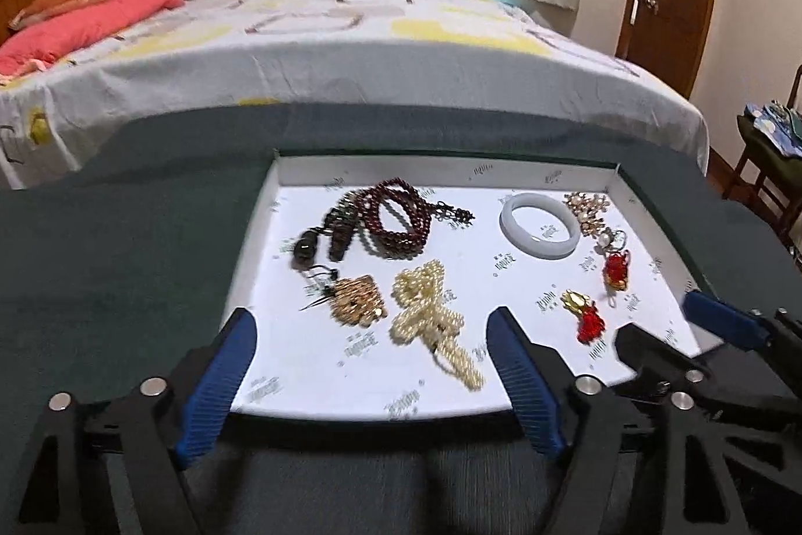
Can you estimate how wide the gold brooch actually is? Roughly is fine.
31 millimetres
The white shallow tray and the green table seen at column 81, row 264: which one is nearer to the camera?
the white shallow tray
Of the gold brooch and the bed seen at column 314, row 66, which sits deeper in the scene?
the bed
